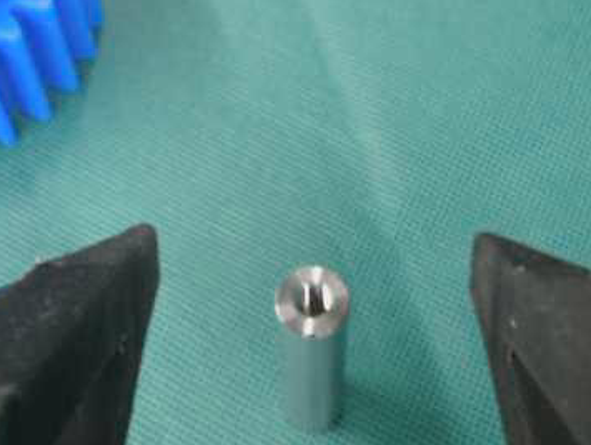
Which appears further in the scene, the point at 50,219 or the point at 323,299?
the point at 50,219

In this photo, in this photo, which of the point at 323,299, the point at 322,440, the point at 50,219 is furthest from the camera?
the point at 50,219

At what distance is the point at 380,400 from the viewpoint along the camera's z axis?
20.9cm

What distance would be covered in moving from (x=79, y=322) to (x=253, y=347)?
100 mm

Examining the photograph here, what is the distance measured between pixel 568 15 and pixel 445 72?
0.113 ft

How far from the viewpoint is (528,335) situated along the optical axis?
0.440ft

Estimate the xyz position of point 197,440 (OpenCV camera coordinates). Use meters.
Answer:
(-0.019, 0.041, 0.206)

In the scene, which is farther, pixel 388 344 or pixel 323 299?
pixel 388 344

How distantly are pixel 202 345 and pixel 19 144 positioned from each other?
63 mm

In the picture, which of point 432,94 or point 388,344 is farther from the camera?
point 432,94

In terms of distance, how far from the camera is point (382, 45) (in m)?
0.25

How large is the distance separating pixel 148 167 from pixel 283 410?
0.209 ft

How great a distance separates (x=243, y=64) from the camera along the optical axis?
248mm

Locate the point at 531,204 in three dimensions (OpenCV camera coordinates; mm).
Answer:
(50, -4, 229)

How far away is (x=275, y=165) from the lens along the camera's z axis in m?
0.23

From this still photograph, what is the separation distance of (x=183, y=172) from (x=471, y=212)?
6.2cm

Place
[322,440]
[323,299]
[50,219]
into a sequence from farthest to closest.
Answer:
1. [50,219]
2. [322,440]
3. [323,299]

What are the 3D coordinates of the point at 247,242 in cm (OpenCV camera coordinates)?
(-1.0, 0.4, 22.6)

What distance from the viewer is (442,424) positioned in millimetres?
206

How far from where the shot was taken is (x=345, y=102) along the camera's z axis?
0.796 ft

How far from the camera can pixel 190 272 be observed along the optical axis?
22.3 centimetres

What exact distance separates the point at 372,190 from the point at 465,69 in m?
0.04

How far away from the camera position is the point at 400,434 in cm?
20.6
